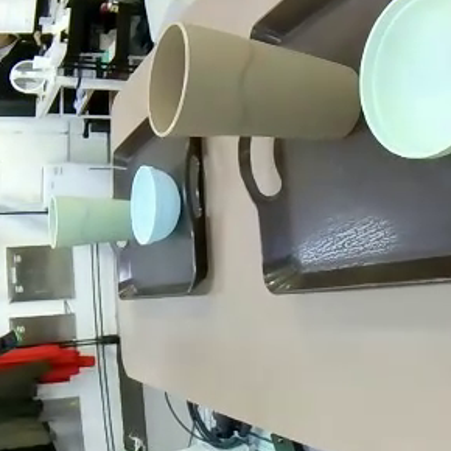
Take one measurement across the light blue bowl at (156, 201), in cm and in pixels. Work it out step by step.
True size ≈ 10.4 cm
Edge pixels: (156, 168), (156, 241)
Apparent size = 241 − 168 = 73 px
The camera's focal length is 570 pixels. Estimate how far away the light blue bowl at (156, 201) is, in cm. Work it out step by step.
Distance from the camera = focal length × true size ÷ apparent size = 570 × 10.4 ÷ 73 = 81.2 cm
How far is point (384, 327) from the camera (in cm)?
45.8
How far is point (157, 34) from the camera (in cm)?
247.3
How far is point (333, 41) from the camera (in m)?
0.479
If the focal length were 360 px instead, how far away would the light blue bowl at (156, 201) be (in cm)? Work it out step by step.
Distance from the camera = focal length × true size ÷ apparent size = 360 × 10.4 ÷ 73 = 51.3 cm
